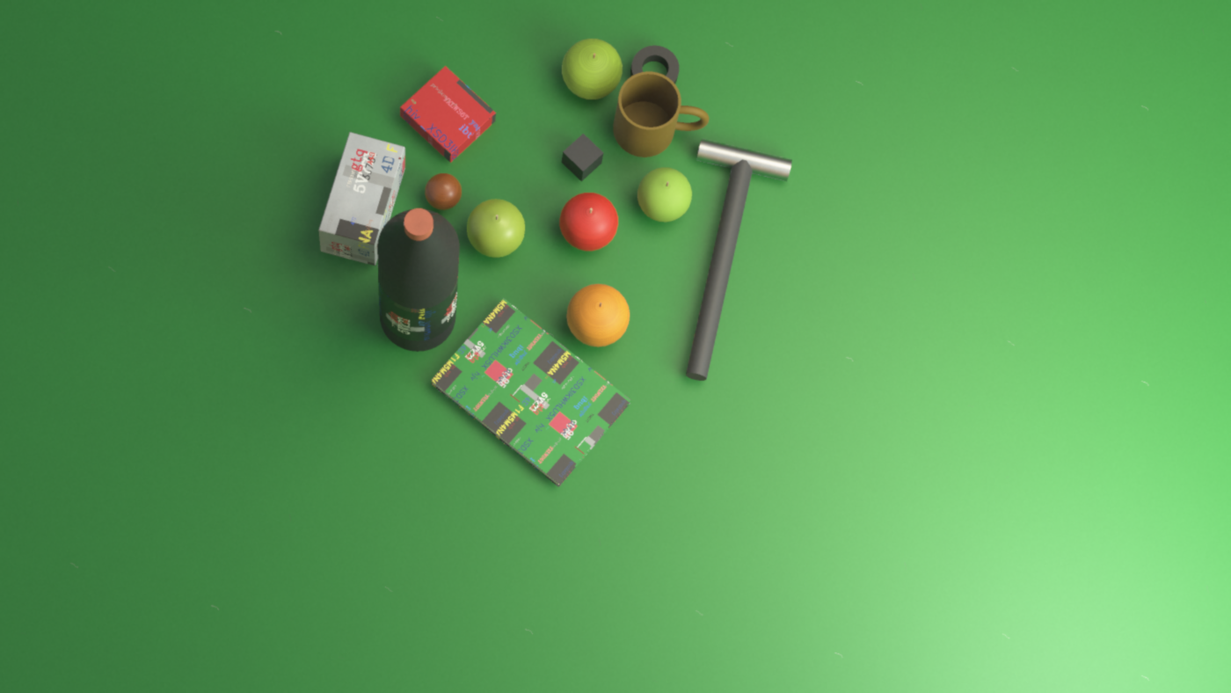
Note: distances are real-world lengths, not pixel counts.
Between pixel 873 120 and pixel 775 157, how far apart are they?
139mm

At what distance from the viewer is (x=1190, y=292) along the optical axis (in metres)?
3.118

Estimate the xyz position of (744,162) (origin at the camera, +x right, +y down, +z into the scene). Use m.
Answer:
(0.152, -0.217, 3.098)

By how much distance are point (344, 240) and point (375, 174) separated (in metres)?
0.085

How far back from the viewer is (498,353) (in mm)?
3015

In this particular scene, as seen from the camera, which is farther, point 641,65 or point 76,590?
point 641,65

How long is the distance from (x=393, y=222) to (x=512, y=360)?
0.927 feet

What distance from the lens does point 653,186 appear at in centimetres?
304.8

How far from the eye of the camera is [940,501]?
301.7 cm

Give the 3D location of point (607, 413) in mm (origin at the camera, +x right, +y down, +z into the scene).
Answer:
(-10, 77, 3003)

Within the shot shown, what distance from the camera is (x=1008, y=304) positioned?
3.096 m

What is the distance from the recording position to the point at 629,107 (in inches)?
123.28

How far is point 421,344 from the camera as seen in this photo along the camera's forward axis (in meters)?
3.000

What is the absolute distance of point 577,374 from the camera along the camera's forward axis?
3.015 meters

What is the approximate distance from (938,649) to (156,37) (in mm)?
1160
